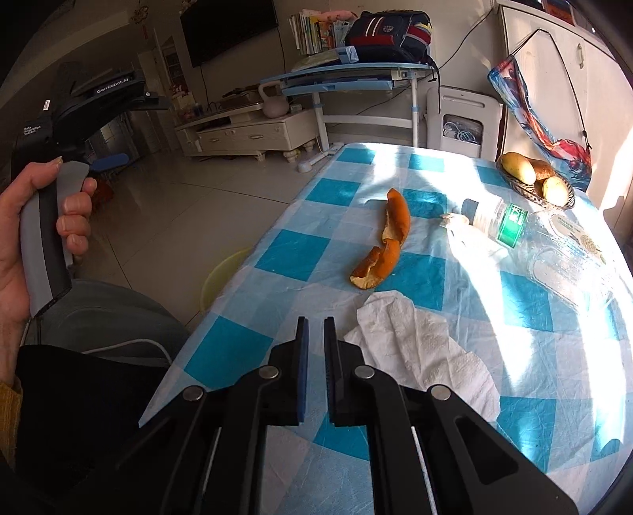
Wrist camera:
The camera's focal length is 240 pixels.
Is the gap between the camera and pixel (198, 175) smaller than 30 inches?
no
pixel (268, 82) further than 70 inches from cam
no
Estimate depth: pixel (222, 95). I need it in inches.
69.6
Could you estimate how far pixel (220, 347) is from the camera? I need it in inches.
6.6
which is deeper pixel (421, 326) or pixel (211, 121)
pixel (211, 121)
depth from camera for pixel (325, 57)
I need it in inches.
33.4
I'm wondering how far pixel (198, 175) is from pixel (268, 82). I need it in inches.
38.7
